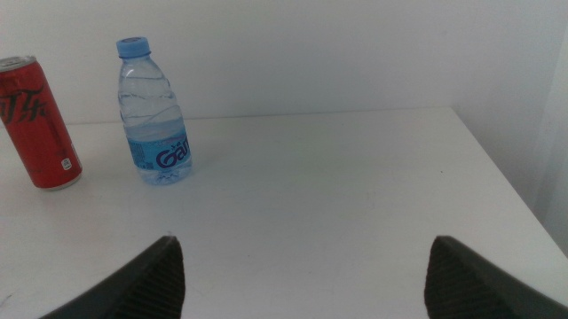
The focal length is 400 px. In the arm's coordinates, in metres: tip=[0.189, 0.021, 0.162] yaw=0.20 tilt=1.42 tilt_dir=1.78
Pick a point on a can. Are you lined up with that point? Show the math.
Can: pixel (36, 124)
Spot straight below the gripper: below the image
Gap right in the image ≈ -0.285 m
Gap up in the image ≈ 0.317 m
Image right, in the arm's axes = (cos(yaw), sin(yaw)) = (cos(0.20), sin(0.20)) = (0.980, 0.199)
Image up, in the arm's axes = (-sin(yaw), cos(yaw)) = (-0.199, 0.980)
Move = gap right × image right + gap up × image up = -0.285 × (0.980, 0.199) + 0.317 × (-0.199, 0.980) = (-0.342, 0.254) m
Goal = tip + move = (0.189, 0.021) + (-0.342, 0.254) = (-0.153, 0.275) m
Length of the move = √((-0.342)² + 0.254²) = 0.426 m
Lined up (within 0.02 m)? 0.426 ≥ 0.02, so no
